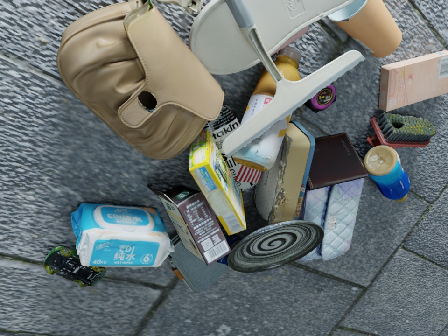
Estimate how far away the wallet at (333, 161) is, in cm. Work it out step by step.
Endpoints: (307, 185), (367, 171)
Physical span: about 11.1 cm
Span in pixels = sqrt((367 - 307)^2 + (185 - 171)^2) = 62 px
Focal length: about 430 px
Distance from the camera = focal length * physical span / span in pixels = 430 * 11.1 / 62 = 77.0 cm
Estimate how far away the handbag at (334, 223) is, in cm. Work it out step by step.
Endpoints: (364, 178), (301, 260)
Physical span: about 20.2 cm
Span in pixels = sqrt((364 - 301)^2 + (260 - 178)^2) = 103 px
Distance from the camera = focal length * physical span / span in pixels = 430 * 20.2 / 103 = 84.3 cm
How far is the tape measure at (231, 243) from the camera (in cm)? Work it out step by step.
Endpoints: (236, 234), (220, 263)
Physical span: about 5.9 cm
Span in pixels = sqrt((236 - 220)^2 + (263 - 234)^2) = 33 px
Distance from the camera = focal length * physical span / span in pixels = 430 * 5.9 / 33 = 76.9 cm
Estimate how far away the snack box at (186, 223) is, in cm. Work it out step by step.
Endpoints: (173, 186), (218, 260)
Physical span: about 13.1 cm
Span in pixels = sqrt((218 - 173)^2 + (260 - 186)^2) = 87 px
Distance from the camera = focal length * physical span / span in pixels = 430 * 13.1 / 87 = 64.7 cm
